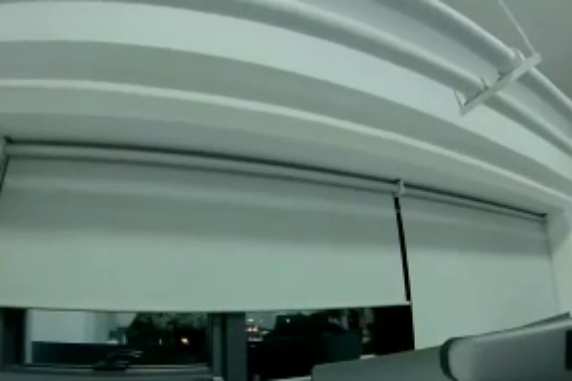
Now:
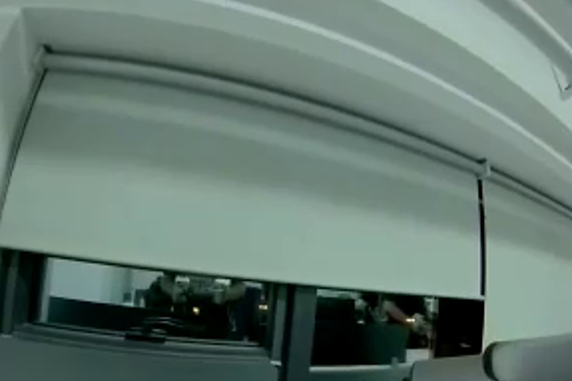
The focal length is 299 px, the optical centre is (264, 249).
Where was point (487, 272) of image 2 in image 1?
[411, 279]
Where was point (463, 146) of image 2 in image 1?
[376, 172]
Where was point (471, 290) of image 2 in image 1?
[397, 297]
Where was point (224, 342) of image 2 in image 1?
[175, 365]
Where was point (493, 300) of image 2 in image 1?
[421, 303]
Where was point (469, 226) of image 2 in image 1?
[392, 242]
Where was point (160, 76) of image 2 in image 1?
[103, 155]
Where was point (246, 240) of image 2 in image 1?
[184, 281]
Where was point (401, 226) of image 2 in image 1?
[322, 252]
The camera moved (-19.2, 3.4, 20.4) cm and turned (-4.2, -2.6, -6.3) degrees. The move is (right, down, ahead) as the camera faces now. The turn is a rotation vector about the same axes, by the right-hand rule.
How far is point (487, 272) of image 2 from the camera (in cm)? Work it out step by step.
Same point in image 1: (411, 279)
Lens distortion: too large to triangulate
Estimated depth ≈ 113.2 cm
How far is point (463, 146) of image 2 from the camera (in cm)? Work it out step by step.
Same point in image 1: (376, 172)
Lens distortion: too large to triangulate
Estimated depth ≈ 107.6 cm
